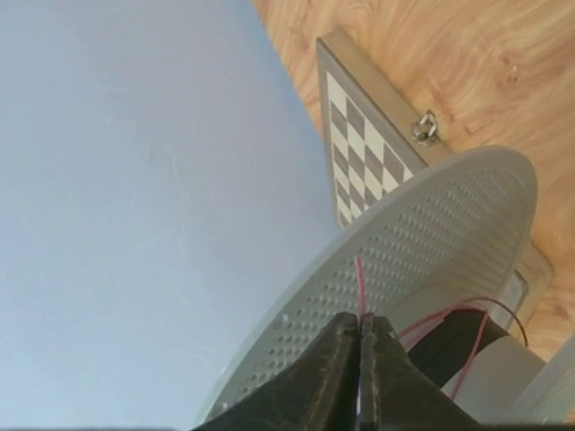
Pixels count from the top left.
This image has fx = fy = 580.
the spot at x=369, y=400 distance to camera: 9 cm
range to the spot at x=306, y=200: 76 cm
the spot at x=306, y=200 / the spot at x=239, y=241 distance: 10 cm
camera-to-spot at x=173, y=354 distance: 72 cm
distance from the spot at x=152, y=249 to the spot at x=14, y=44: 28 cm
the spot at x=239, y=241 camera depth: 75 cm
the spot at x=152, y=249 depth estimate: 73 cm
